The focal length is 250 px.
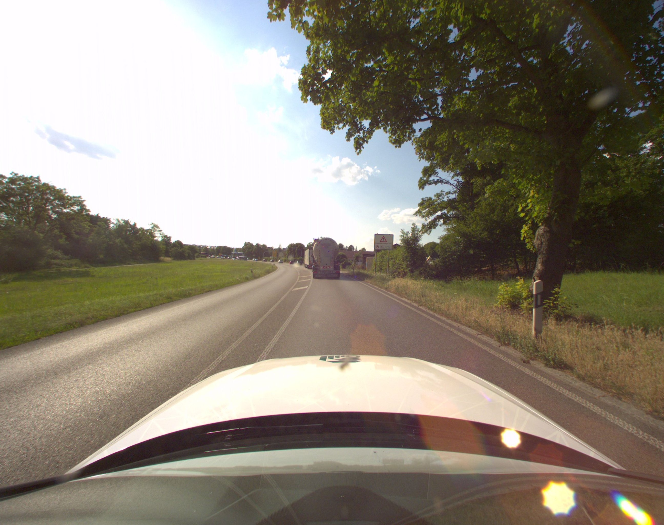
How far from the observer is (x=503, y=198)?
9.25 m

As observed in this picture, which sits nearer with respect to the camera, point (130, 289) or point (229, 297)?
point (229, 297)

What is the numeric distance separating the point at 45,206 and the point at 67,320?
5317 cm

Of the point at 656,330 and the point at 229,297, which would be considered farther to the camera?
the point at 229,297

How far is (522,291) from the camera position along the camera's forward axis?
646cm

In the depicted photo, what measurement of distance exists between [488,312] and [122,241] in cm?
8311

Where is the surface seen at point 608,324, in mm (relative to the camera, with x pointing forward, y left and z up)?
(5223, -5719, -1316)

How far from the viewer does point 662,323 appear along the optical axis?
4984mm

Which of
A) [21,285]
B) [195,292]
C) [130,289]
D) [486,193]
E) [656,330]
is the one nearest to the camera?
[656,330]

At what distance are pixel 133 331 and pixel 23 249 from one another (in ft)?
148

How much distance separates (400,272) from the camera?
2214 cm

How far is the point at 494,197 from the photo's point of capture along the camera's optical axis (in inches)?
358

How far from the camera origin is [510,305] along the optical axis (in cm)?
624

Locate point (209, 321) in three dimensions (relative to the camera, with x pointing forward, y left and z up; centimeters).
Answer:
(664, 340, -160)

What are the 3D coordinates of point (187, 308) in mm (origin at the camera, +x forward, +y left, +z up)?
(8661, 5186, -1644)

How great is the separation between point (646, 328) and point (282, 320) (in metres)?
7.76

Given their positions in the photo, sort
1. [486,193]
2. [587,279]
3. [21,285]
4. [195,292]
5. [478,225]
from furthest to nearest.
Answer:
[21,285] → [478,225] → [195,292] → [587,279] → [486,193]

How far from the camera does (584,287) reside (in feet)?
30.8

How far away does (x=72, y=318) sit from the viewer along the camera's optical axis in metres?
6.54

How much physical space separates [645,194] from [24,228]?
210ft

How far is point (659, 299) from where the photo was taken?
646 cm

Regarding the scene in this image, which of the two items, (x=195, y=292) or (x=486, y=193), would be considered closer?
(x=486, y=193)

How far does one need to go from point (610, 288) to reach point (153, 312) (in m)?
15.2
